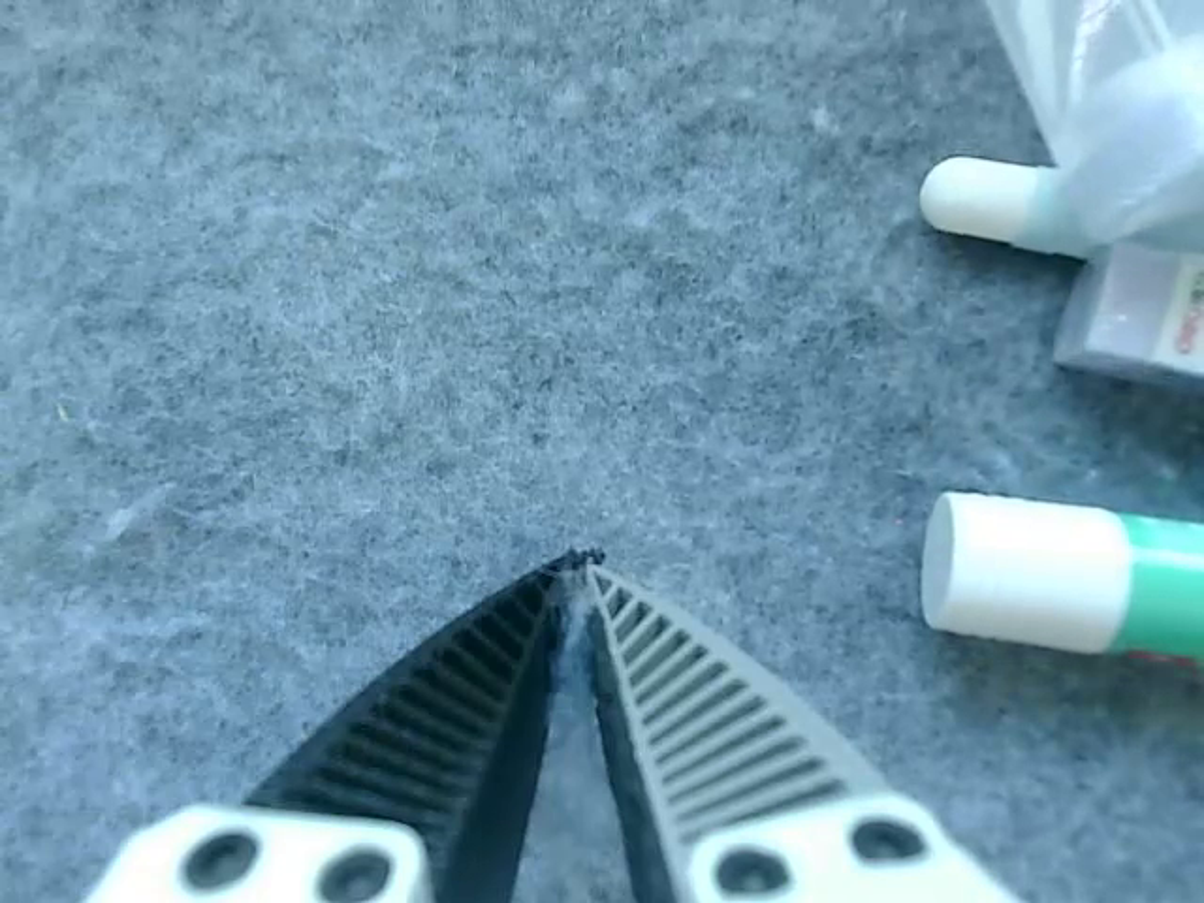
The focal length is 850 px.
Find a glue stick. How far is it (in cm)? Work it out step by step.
Location: (1073, 574)
Endpoints: (1058, 648), (1074, 506)
Size in the image = √((1074 − 1058)² + (648 − 506)²) = 143 px
Actual size ≈ 1.9 cm
Depth = focal length × actual size ÷ size in the image = 850 × 1.9 ÷ 143 = 11.3 cm
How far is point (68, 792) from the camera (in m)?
0.147
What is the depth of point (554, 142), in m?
0.145
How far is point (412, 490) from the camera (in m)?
0.143
